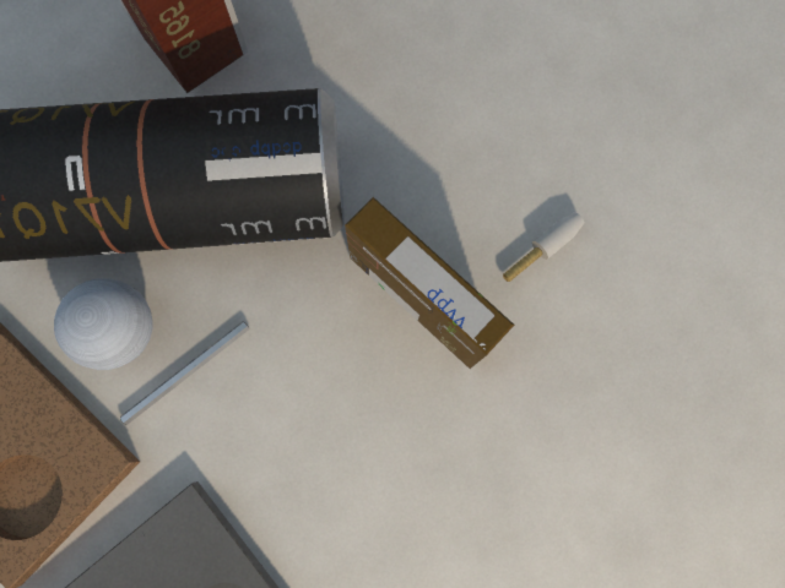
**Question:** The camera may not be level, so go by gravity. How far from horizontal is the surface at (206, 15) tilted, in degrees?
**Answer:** 90

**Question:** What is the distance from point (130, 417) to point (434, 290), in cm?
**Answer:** 12

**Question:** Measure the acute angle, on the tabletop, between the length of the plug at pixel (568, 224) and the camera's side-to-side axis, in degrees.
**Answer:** 40

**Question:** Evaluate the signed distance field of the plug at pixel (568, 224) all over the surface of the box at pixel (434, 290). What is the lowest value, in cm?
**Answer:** 2

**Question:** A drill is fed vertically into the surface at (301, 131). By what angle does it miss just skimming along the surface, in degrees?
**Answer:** 88

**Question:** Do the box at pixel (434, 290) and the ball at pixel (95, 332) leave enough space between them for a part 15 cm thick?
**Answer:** No

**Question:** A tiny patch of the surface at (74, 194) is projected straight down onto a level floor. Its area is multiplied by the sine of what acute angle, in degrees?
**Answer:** 58

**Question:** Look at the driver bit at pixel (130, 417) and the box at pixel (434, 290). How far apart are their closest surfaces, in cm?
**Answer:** 5

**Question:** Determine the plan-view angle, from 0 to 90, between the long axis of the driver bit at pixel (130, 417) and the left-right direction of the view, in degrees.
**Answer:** 39

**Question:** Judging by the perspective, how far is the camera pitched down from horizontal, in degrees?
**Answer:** 78

